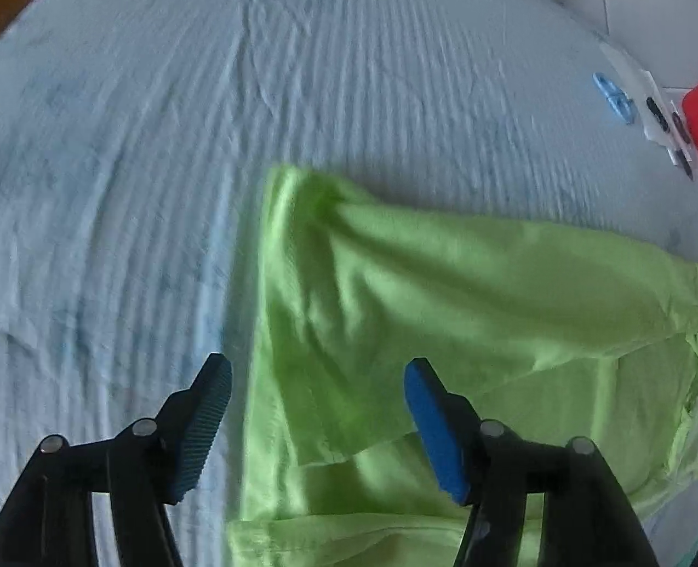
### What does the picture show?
A two-fingered black gripper with blue pads is over a folded lime-green cloth on a wrinkled pale blue sheet, with a few small items at the upper right.

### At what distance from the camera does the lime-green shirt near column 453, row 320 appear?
Around 0.145 metres.

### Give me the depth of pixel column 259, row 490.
Around 0.123 metres.

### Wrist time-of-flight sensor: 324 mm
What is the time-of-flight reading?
324 mm

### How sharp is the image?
Somewhat soft and blurry.

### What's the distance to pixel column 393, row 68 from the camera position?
Around 0.178 metres.

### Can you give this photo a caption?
A robot gripper reaches toward green fabric on a blue sheet.

